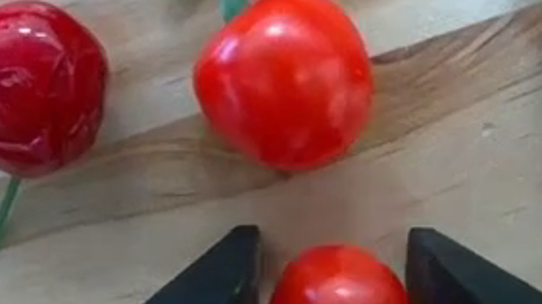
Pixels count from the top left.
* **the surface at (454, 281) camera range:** 83 mm
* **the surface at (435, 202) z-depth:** 109 mm
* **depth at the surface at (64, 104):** 87 mm
